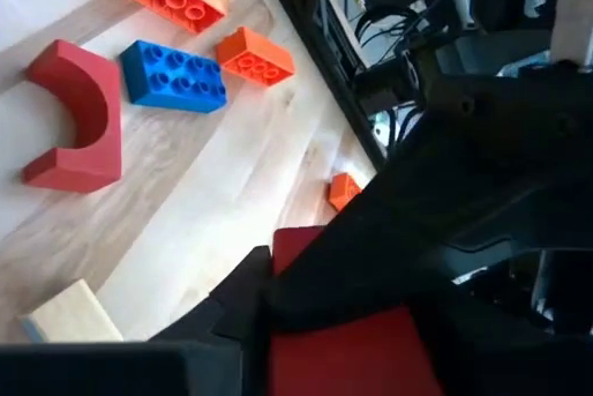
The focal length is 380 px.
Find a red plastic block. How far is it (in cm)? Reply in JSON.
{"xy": [249, 55], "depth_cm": 29.7}
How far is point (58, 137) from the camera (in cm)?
18.1
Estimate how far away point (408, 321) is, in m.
0.076
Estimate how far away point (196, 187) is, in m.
0.250
